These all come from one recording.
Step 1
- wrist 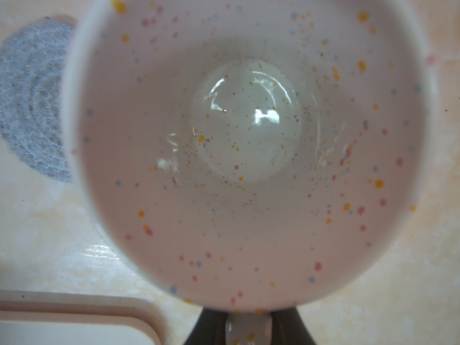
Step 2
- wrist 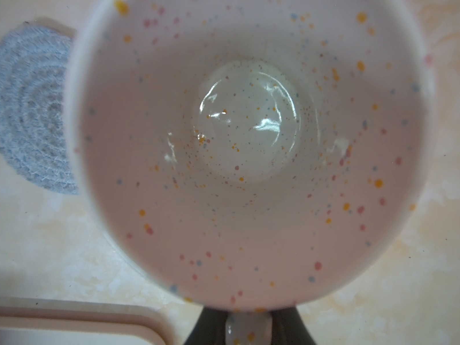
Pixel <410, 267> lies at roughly 16 cm from the camera.
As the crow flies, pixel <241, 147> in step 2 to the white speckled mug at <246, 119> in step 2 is 2 cm.
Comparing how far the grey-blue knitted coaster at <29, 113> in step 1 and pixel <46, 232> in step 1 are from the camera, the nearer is the grey-blue knitted coaster at <29, 113> in step 1.
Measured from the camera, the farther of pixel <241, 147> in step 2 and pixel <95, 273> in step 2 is pixel <95, 273> in step 2.
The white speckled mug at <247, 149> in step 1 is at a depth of 14 cm.
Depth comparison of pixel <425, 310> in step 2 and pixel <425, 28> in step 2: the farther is pixel <425, 310> in step 2.
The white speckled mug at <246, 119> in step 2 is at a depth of 13 cm.
